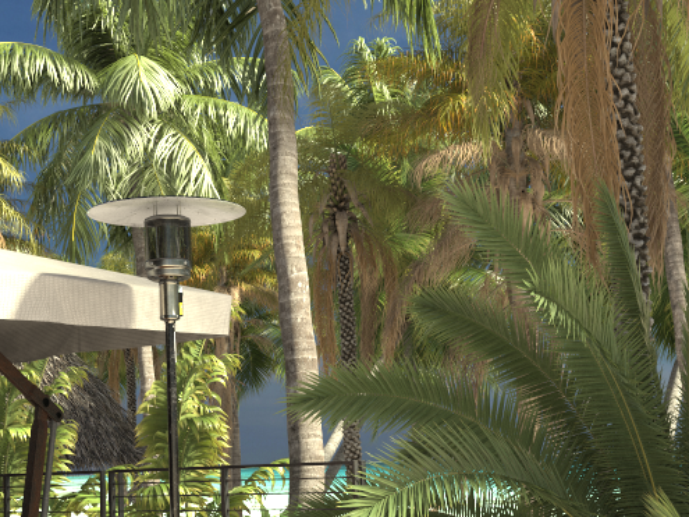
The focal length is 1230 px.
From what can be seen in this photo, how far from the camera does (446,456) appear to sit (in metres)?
6.13

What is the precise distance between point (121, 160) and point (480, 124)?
1753 cm

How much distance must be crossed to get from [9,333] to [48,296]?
7.24 feet

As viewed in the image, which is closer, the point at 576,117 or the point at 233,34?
the point at 576,117

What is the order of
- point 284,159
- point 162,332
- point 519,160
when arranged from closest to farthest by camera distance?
point 162,332 < point 284,159 < point 519,160

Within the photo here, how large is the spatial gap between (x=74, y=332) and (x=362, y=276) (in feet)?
56.5

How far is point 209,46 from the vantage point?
1677 centimetres

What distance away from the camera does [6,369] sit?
674 cm

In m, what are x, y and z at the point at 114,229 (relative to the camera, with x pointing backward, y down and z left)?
(-33.46, -0.78, 6.17)

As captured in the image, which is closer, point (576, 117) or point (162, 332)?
point (162, 332)

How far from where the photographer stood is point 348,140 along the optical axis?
24.2m

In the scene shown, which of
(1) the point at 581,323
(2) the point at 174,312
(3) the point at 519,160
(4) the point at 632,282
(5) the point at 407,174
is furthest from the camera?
(5) the point at 407,174

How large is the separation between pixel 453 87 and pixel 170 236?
1691 cm

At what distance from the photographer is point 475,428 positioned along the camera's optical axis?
7.26m

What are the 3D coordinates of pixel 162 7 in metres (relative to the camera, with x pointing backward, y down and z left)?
(-13.32, -2.66, 1.94)

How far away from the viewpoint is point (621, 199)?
31.8 feet

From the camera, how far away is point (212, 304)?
251 inches

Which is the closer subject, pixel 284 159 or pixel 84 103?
pixel 284 159

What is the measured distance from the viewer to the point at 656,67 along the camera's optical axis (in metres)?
10.7

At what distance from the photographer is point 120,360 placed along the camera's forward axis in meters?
40.1

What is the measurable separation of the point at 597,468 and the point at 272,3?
888 cm

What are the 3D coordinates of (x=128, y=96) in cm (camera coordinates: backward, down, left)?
(-2777, -358, 479)

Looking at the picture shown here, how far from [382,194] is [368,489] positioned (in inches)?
642
